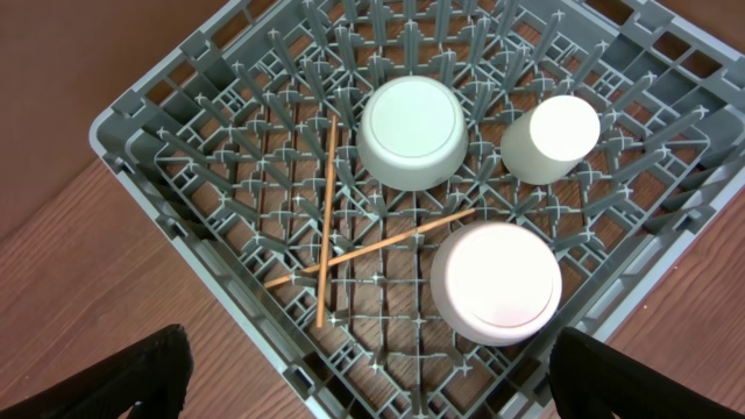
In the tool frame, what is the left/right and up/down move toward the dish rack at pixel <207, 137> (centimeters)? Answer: left 20.3 cm and down 4.3 cm
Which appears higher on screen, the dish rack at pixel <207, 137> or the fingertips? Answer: the dish rack at pixel <207, 137>
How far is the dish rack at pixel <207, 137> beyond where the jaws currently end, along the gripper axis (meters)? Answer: 0.386 m
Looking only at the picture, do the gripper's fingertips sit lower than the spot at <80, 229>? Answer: yes
